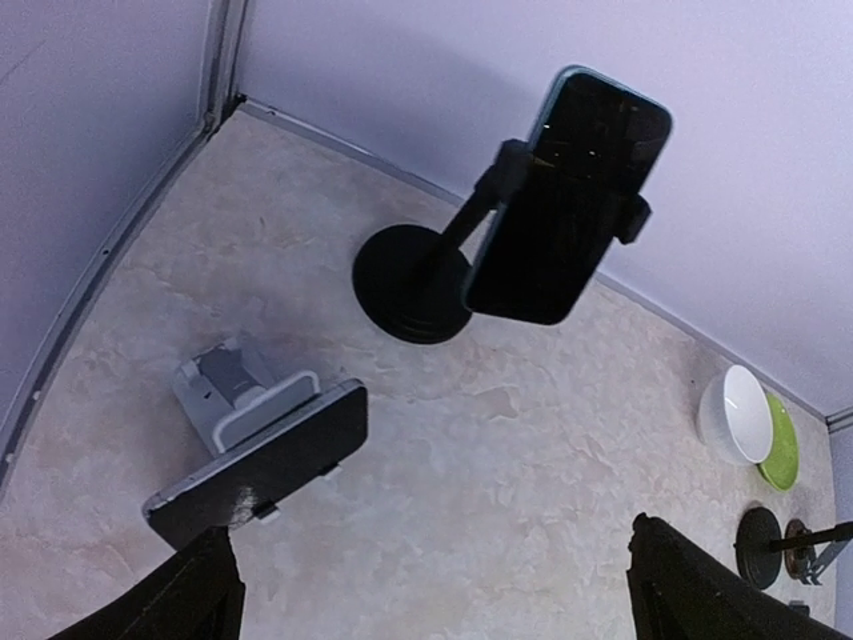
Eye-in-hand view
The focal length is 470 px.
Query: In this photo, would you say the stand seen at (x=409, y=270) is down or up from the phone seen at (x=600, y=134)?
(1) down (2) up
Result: (1) down
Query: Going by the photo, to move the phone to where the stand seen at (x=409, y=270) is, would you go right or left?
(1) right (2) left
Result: (2) left
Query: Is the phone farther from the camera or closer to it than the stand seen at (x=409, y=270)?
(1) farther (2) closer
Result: (2) closer
